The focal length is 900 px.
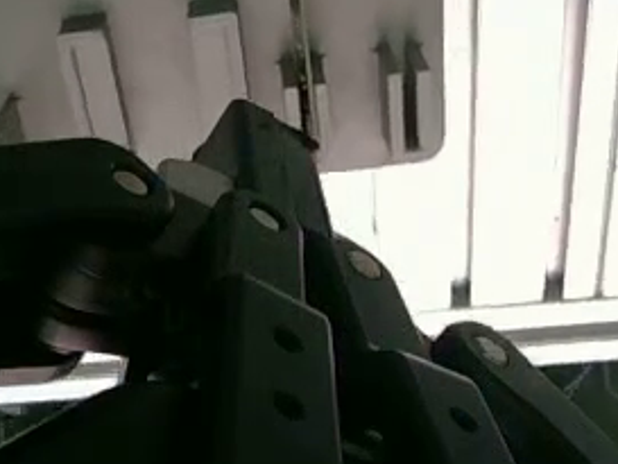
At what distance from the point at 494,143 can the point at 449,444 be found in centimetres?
28.4

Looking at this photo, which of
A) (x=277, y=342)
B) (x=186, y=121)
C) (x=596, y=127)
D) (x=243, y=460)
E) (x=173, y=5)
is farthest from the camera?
(x=596, y=127)

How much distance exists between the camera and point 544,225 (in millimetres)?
388

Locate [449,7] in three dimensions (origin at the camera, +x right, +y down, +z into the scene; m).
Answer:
(0.050, -0.082, 0.332)

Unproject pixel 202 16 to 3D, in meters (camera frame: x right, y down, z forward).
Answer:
(-0.037, -0.075, 0.308)

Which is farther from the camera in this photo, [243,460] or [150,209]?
[150,209]

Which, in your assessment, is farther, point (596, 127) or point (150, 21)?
point (596, 127)

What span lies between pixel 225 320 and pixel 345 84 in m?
0.251

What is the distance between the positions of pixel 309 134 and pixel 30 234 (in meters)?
0.230

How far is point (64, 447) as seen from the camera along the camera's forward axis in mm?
77

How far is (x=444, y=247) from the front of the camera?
390mm

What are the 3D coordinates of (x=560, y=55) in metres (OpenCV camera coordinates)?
(0.093, -0.066, 0.346)

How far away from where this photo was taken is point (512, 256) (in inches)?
15.55

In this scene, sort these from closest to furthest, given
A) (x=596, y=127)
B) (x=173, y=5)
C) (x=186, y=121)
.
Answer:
(x=173, y=5) → (x=186, y=121) → (x=596, y=127)

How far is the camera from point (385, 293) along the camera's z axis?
0.427ft

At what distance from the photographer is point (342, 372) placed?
0.374 ft

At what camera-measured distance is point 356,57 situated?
331 millimetres

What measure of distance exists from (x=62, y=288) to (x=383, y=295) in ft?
0.148

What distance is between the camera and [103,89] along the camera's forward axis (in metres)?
0.321

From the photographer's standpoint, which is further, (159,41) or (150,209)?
(159,41)

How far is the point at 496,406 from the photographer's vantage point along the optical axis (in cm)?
11.9

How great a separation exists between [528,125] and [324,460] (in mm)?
298
